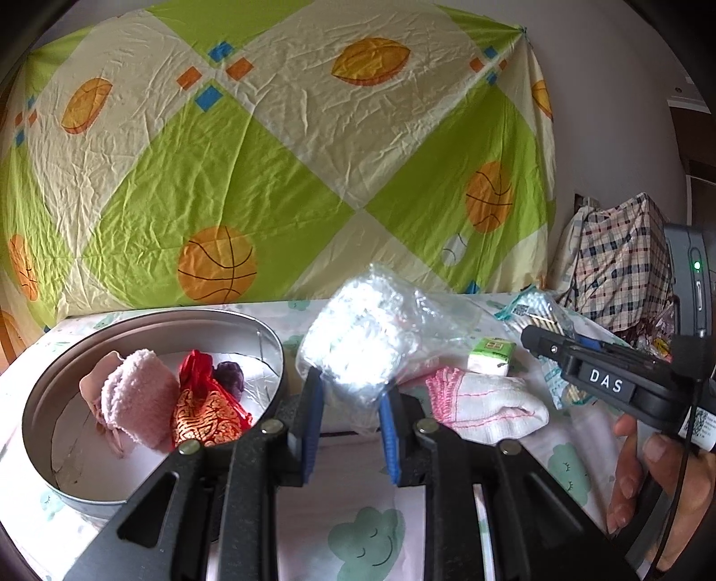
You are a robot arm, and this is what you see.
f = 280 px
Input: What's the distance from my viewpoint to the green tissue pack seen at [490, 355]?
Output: 0.278 meters
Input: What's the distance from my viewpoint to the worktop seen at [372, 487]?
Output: 0.163 meters
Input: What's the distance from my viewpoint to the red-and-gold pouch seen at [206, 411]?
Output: 0.167 meters
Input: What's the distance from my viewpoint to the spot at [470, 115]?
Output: 0.413 meters
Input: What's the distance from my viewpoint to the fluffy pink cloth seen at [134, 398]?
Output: 0.147 meters
